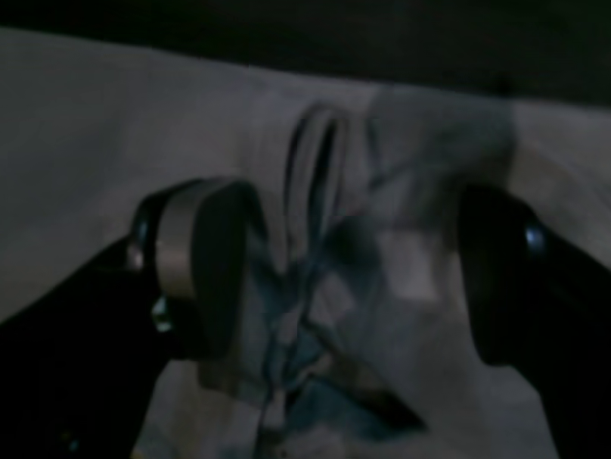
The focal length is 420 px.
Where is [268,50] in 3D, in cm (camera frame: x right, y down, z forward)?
(-1.1, -5.5, 13.1)

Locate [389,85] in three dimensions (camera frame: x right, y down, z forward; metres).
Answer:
(0.023, -0.038, 0.111)

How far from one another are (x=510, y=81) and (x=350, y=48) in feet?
0.150

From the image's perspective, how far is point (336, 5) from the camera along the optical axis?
4.71 inches

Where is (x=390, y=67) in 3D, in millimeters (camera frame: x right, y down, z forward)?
(24, -45, 115)

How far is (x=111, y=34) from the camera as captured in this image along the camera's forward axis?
147 mm

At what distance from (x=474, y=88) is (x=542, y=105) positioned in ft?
0.058

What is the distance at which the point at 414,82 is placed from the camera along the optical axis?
4.35 inches

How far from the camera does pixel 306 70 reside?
122 millimetres

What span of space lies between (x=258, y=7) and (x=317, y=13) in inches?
0.77

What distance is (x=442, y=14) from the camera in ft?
0.358

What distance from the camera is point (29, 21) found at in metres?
0.154

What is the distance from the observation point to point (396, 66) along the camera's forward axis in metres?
0.115

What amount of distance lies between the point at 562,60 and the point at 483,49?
0.020 metres

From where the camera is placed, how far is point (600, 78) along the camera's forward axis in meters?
0.099

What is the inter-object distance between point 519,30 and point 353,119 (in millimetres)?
48

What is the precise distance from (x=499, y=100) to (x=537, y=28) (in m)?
0.020

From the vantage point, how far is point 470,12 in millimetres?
106
